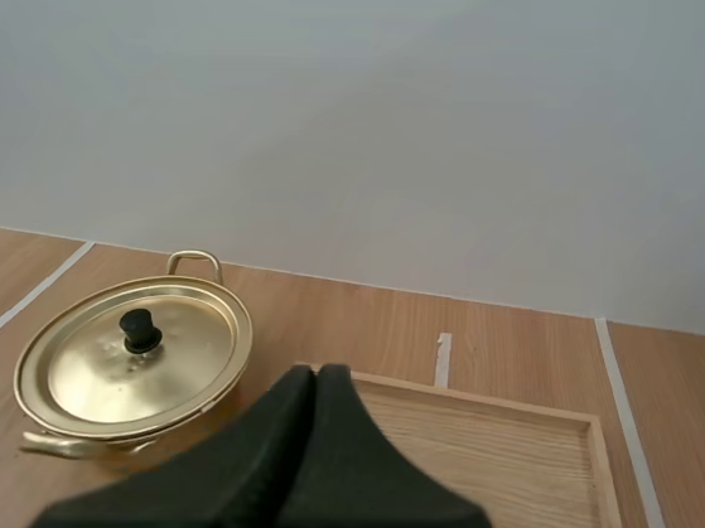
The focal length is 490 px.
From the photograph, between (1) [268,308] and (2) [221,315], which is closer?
(2) [221,315]

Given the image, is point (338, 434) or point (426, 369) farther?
point (426, 369)

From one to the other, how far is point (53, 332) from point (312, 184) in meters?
0.26

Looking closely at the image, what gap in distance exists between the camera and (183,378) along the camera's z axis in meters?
0.37

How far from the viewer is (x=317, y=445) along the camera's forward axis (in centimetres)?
7.7

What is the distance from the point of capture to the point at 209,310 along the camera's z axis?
1.417ft

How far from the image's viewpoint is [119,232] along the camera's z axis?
2.000 feet

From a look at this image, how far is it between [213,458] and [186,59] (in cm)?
46.3

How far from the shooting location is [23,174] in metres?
0.59

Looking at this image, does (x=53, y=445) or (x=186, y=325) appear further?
(x=186, y=325)

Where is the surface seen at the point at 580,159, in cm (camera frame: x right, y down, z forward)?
(20.5, -9.4, 42.6)

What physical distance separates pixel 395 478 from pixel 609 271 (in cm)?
49.4

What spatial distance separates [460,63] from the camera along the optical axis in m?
0.40

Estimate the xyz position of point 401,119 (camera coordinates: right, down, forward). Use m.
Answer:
(0.045, -0.133, 0.443)

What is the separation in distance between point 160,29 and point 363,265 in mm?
305

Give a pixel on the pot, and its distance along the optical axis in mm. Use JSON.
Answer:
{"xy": [133, 369], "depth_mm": 367}

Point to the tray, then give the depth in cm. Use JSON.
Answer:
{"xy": [510, 453], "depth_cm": 38.4}

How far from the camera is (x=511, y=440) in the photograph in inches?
15.49

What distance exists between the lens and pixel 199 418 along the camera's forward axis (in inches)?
14.11
